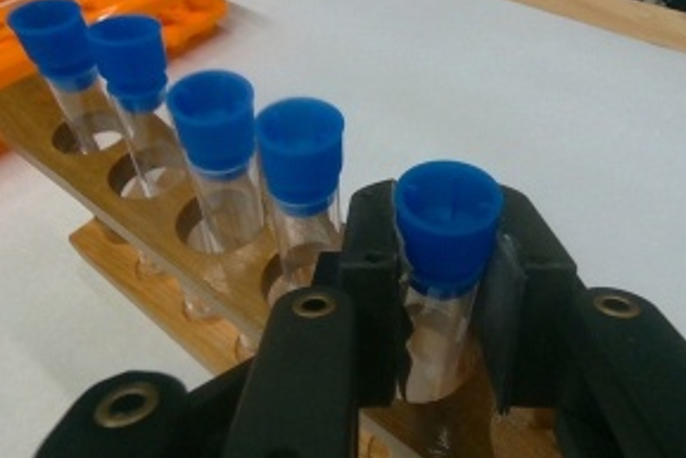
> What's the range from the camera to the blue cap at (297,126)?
8.0 centimeters
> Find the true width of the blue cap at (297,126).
1.2 centimeters
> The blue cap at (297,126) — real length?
1.8 centimeters
